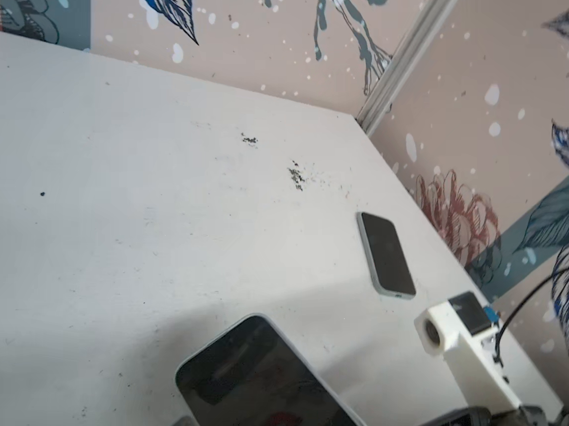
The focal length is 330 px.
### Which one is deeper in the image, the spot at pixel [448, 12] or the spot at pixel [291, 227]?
spot at pixel [448, 12]

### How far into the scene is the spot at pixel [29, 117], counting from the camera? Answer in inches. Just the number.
16.5

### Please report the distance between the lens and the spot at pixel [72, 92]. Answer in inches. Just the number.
18.6

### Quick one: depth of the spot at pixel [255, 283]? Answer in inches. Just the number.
15.2

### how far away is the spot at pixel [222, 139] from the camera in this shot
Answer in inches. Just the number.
21.2

